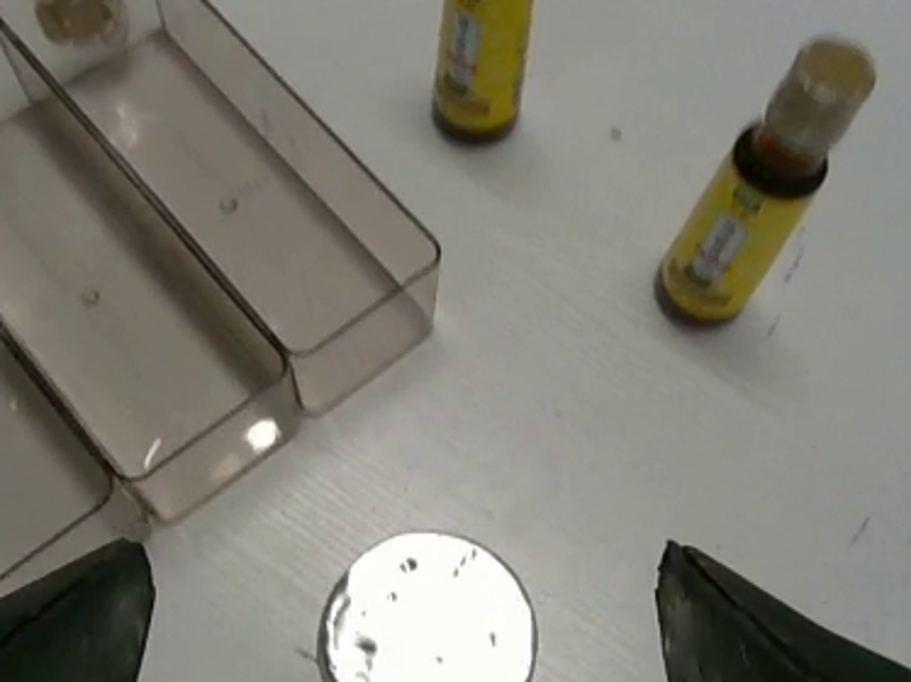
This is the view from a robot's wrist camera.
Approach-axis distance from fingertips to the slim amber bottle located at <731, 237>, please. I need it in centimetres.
approximately 23.2 cm

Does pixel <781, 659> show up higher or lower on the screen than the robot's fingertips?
lower

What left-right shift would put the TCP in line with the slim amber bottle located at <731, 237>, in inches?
4.8 in right

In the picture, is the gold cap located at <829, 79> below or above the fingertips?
above

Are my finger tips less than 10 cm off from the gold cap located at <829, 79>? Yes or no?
no

